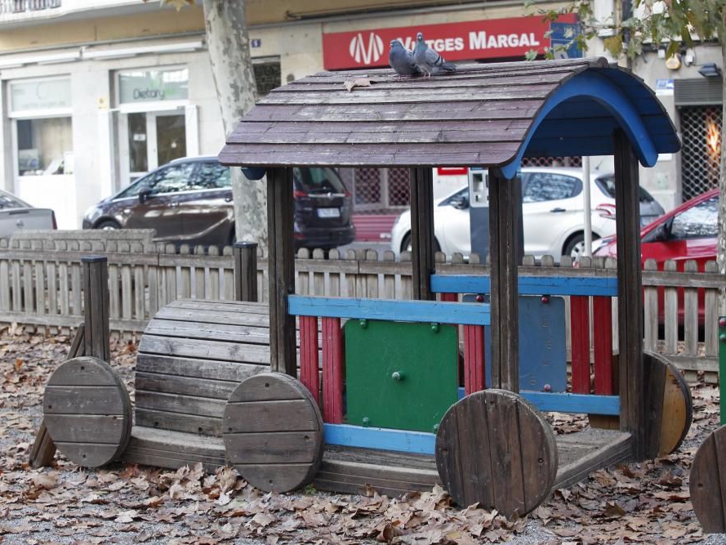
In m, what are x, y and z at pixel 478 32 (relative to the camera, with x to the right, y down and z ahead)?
(2.03, -4.21, 21.59)

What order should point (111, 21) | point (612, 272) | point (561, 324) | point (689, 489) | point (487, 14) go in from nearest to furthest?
point (689, 489) → point (561, 324) → point (612, 272) → point (487, 14) → point (111, 21)

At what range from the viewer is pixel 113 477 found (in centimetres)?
678

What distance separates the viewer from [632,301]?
255 inches

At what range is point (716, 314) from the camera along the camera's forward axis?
9.21 meters

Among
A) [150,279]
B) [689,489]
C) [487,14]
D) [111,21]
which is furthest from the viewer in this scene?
[111,21]

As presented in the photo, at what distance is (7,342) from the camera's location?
12.5 m

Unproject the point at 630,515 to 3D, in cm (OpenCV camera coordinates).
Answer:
(125, 113, 575)

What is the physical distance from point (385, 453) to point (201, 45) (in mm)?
19395

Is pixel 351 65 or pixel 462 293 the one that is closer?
pixel 462 293

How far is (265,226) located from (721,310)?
236 inches

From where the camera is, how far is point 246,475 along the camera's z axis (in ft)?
20.8

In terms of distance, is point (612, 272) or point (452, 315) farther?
point (612, 272)

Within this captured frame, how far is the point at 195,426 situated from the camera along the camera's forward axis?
678 centimetres

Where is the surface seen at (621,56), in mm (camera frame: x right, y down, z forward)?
(4174, -3487, 19906)

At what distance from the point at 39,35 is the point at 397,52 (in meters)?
23.8

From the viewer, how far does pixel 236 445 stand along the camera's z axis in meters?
6.33

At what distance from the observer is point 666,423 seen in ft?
22.0

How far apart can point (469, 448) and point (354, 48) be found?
1809 centimetres

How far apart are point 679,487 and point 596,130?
195cm

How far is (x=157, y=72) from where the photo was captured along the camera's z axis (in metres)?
26.2

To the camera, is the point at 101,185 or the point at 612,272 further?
the point at 101,185

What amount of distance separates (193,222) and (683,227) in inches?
334
